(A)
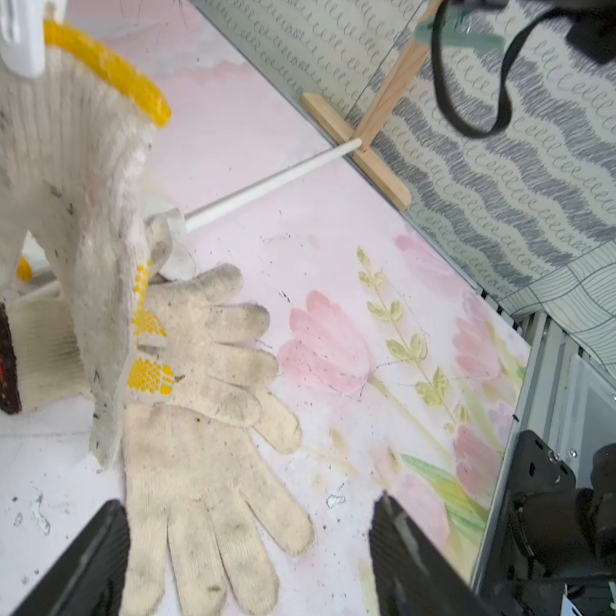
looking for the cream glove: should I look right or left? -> Left.
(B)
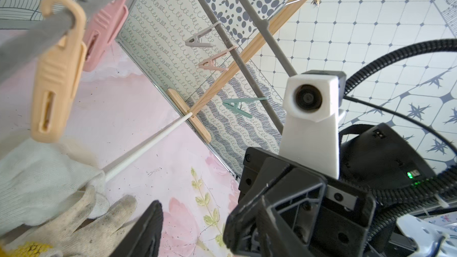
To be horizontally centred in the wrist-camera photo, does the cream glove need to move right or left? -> Right.
